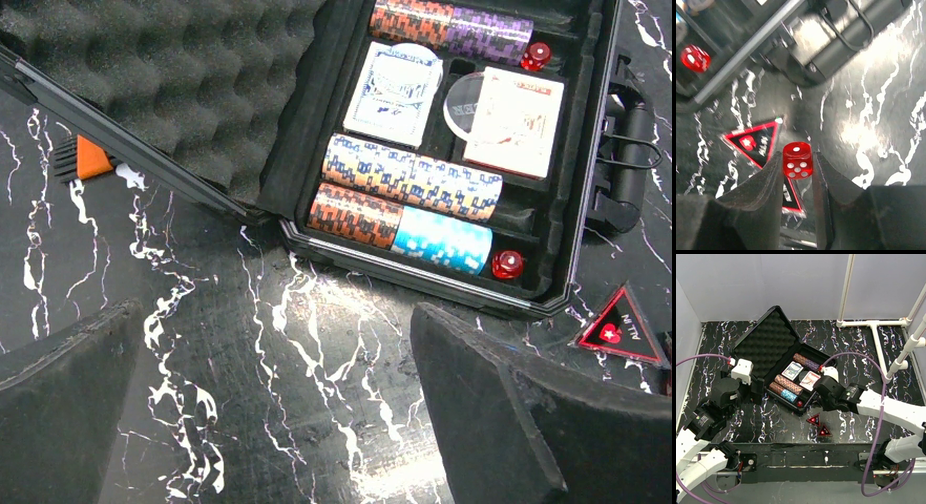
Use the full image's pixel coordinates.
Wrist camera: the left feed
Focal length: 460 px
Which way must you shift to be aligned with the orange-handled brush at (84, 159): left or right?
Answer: left
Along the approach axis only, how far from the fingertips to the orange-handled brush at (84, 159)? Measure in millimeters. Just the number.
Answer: 252
